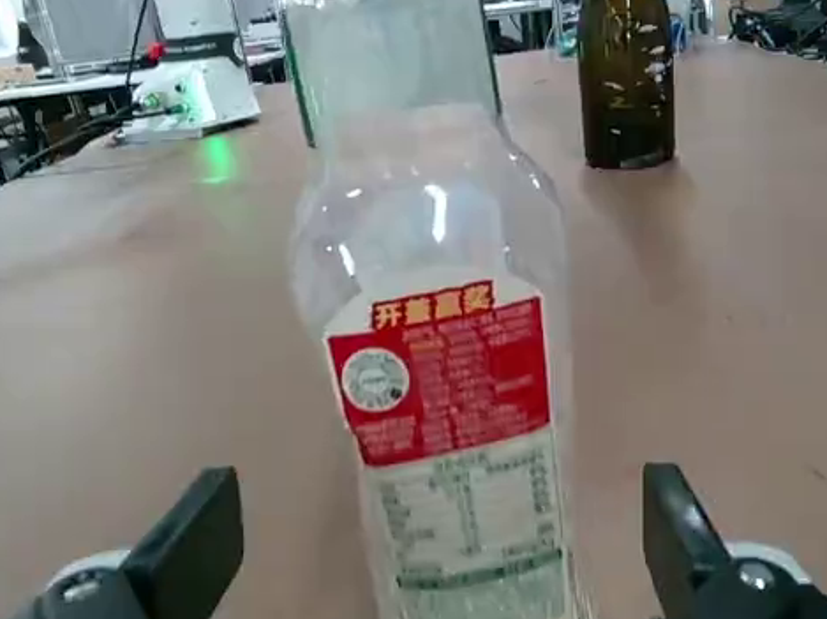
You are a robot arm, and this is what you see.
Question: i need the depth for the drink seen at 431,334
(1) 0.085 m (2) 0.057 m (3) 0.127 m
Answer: 3

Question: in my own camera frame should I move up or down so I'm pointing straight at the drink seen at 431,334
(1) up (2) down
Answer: 1

